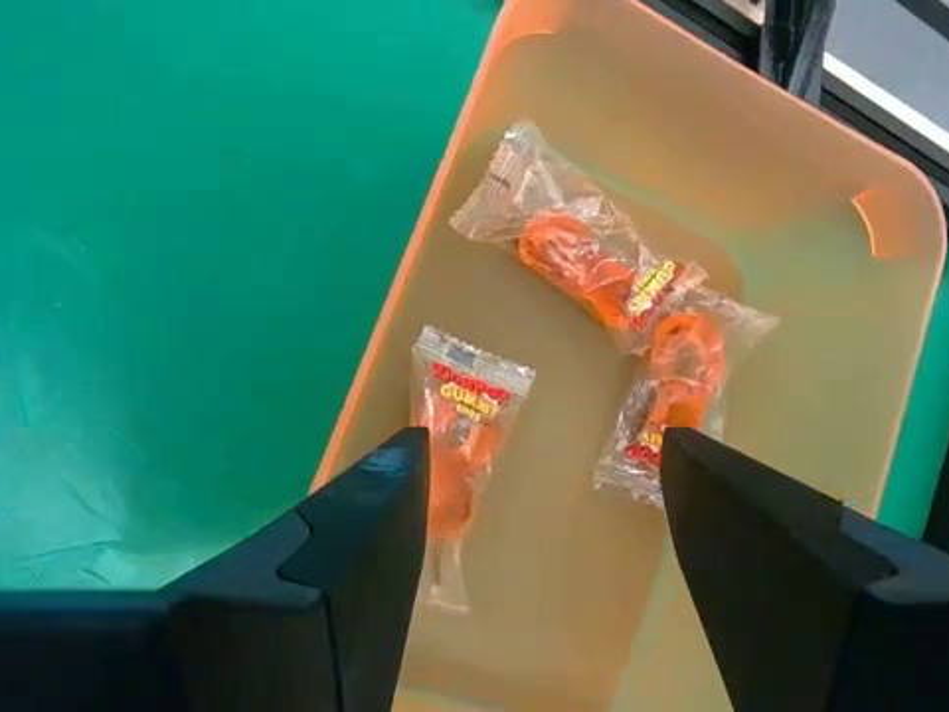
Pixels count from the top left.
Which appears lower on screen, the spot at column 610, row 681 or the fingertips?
The spot at column 610, row 681

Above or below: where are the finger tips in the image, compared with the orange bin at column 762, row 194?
Below

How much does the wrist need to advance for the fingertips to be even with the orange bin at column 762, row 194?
0.101 meters

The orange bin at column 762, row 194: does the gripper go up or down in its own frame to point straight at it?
Up

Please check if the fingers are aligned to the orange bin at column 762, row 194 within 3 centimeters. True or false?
False

